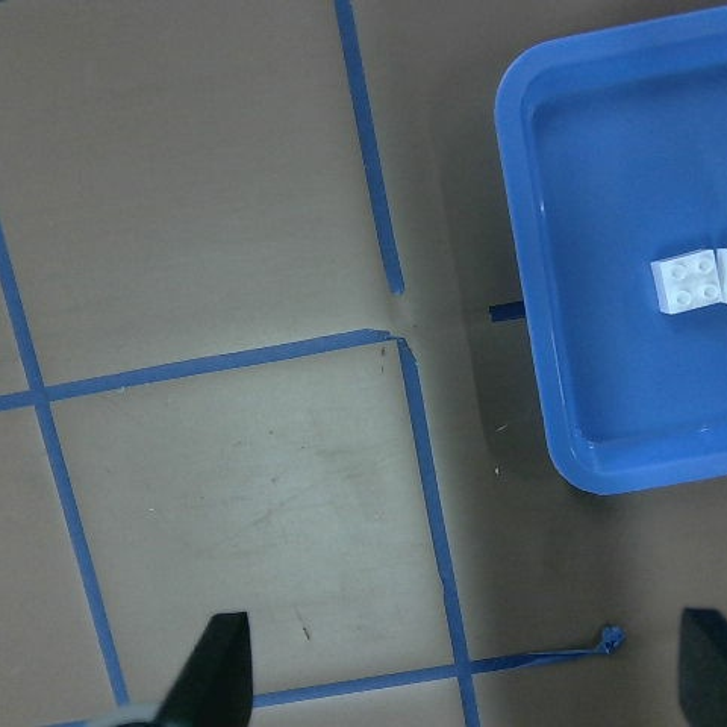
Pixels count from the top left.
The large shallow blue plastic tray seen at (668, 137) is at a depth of 420 millimetres.
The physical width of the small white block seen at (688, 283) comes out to 35 millimetres.
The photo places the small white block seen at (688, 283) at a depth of 416 millimetres.
